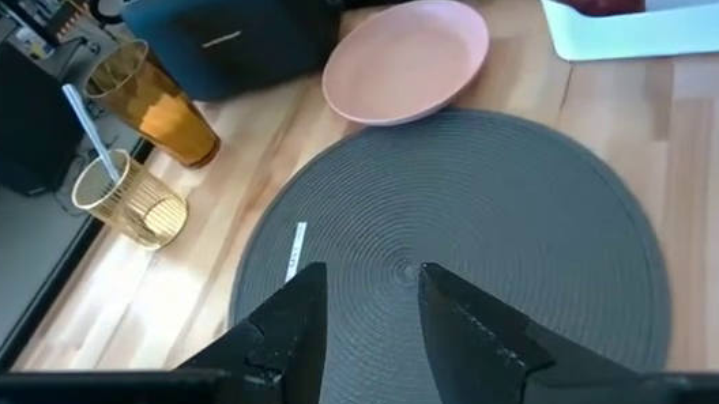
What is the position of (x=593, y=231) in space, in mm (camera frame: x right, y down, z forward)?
(183, 24, 356)

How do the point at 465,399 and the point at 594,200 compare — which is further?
the point at 594,200

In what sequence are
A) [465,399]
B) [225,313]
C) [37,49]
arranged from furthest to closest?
1. [37,49]
2. [225,313]
3. [465,399]

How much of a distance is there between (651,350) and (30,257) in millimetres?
2646

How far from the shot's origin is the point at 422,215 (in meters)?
0.420

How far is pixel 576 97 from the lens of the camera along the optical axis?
0.430m

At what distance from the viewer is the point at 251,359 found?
2.37 inches

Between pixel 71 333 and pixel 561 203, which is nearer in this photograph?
pixel 561 203

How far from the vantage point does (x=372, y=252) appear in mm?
418

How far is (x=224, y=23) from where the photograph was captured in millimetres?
525

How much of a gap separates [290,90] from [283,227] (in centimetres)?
22.1

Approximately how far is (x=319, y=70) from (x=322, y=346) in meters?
0.551

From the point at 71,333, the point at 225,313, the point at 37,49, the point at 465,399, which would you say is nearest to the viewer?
the point at 465,399

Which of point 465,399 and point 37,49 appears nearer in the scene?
point 465,399

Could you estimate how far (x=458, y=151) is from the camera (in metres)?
0.444

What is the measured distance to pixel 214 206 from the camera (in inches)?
21.05

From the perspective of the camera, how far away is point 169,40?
1.787ft

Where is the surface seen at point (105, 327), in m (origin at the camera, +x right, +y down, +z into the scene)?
(-0.296, 0.146, 0.493)

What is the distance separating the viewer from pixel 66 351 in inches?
19.50

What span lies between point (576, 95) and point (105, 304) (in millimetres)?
567

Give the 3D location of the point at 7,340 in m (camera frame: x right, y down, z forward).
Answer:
(-0.442, 0.174, 0.521)

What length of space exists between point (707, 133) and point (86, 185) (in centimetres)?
60.6

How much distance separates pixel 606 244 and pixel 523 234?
6.0cm
